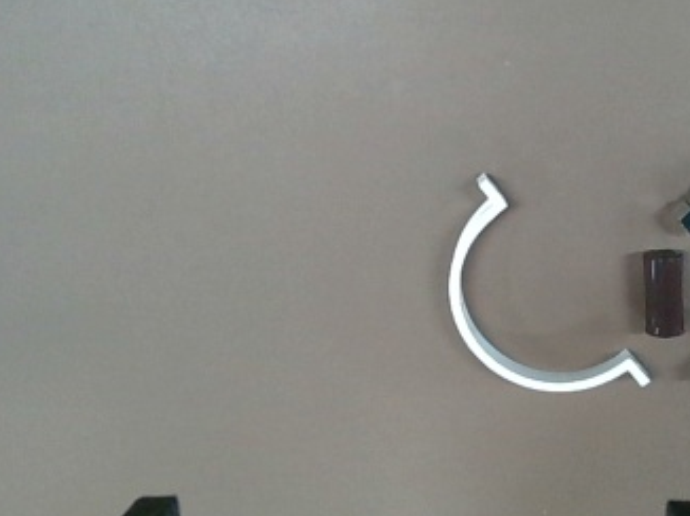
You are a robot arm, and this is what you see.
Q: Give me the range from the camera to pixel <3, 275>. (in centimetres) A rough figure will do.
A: Pixel <3, 275> sits about 70cm away.
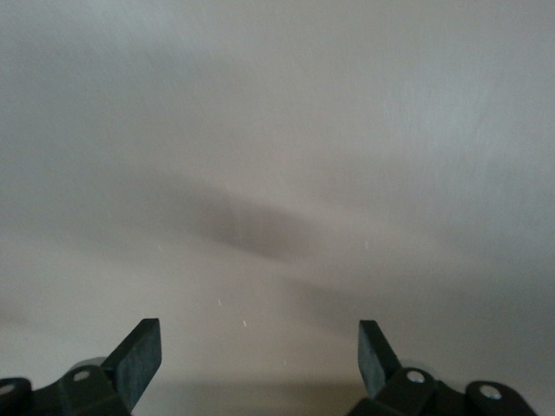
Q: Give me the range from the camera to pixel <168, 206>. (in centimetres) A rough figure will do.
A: Pixel <168, 206> sits about 23cm away.
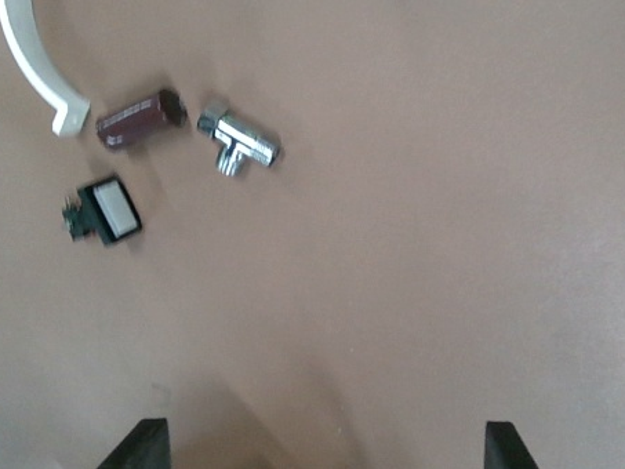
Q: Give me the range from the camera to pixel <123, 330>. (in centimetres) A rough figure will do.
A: Pixel <123, 330> sits about 51cm away.
